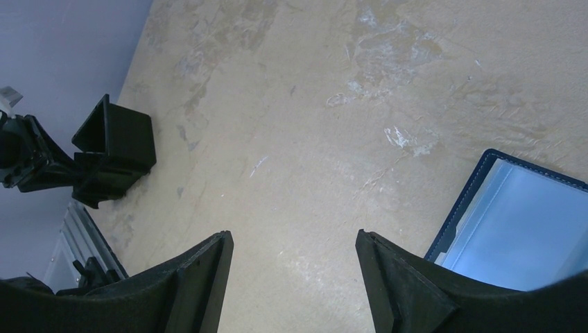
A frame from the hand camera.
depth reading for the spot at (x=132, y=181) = 523 mm
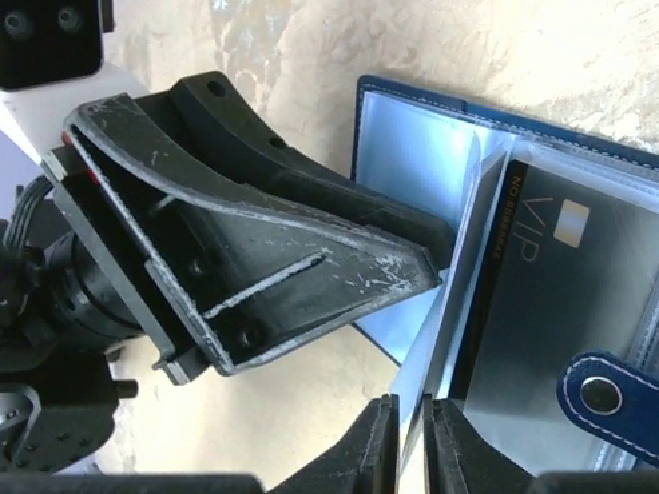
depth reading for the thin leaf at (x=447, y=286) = 177 mm
